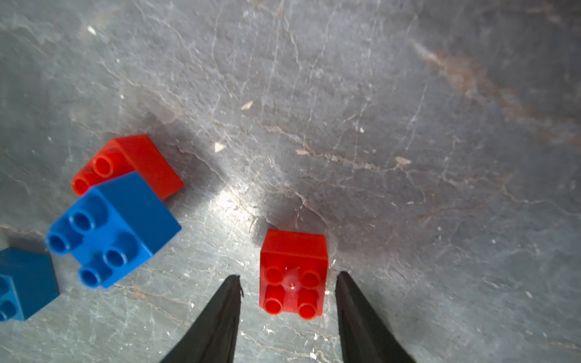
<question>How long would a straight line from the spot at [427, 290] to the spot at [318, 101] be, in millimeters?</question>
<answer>111 millimeters</answer>
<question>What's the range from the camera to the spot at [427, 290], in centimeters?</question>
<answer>11.1 centimeters</answer>
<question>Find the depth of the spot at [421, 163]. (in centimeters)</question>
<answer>9.5 centimeters</answer>
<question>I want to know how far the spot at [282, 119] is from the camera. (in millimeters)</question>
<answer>96 millimeters</answer>
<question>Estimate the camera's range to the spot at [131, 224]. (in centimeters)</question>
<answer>7.6 centimeters</answer>
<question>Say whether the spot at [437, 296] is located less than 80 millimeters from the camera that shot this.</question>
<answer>No</answer>
